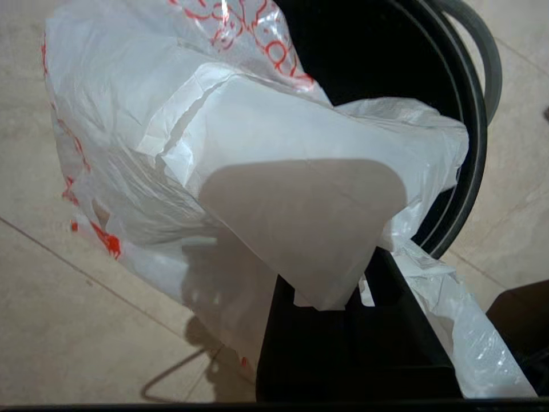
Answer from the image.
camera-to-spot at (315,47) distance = 33.7 cm
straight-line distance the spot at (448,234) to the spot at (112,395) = 46.8 cm
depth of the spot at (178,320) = 50.3 cm
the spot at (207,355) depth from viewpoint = 50.1 cm
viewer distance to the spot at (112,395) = 49.4 cm
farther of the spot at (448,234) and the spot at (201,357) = the spot at (201,357)
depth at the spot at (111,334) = 50.0 cm
